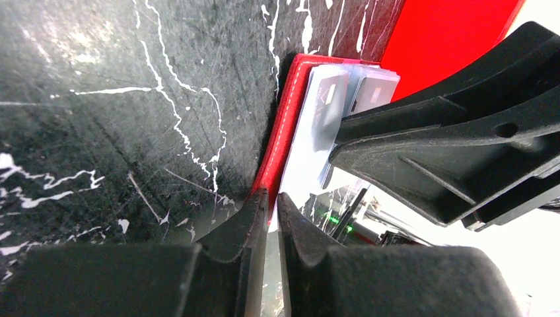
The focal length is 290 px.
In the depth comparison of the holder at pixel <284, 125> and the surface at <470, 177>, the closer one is the holder at pixel <284, 125>.
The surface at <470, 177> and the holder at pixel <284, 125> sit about 108 millimeters from each other.
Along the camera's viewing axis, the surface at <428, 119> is 164 millimeters out.
